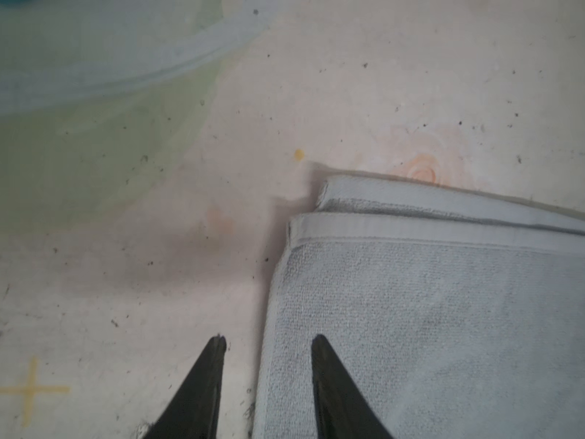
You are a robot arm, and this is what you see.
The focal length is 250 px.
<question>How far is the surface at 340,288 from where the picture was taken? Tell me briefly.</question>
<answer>About 15.9 centimeters.</answer>
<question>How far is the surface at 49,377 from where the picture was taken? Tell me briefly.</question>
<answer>About 11.3 centimeters.</answer>
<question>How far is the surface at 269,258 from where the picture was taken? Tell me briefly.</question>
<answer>About 14.4 centimeters.</answer>
